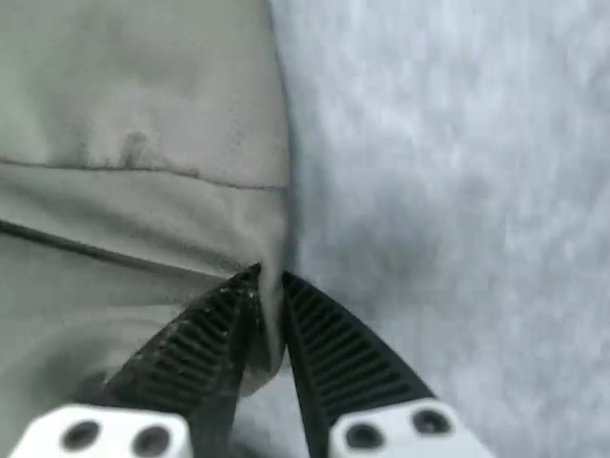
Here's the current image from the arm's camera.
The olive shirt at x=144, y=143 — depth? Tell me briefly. Roughly 0.119 m.
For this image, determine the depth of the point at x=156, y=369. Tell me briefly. 0.089 m, roughly.
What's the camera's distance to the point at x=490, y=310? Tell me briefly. Approximately 0.129 m.
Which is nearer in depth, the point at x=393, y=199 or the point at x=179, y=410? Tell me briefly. The point at x=179, y=410 is nearer.
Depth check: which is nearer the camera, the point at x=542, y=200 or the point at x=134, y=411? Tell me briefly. The point at x=134, y=411 is closer to the camera.
